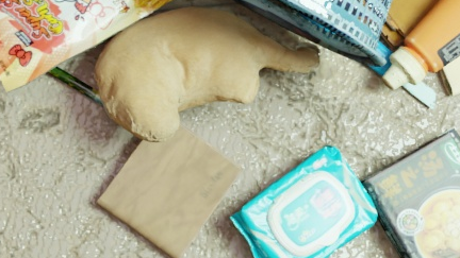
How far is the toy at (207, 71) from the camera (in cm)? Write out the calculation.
Edges: (126, 130), (313, 47)
Real span ≈ 20.2 cm
Apparent span = sqrt((313 - 126)^2 + (130 - 47)^2) = 205 px
Focal length ≈ 980 px
Distance from the camera = focal length * real span / apparent span = 980 * 20.2 / 205 = 96.6 cm
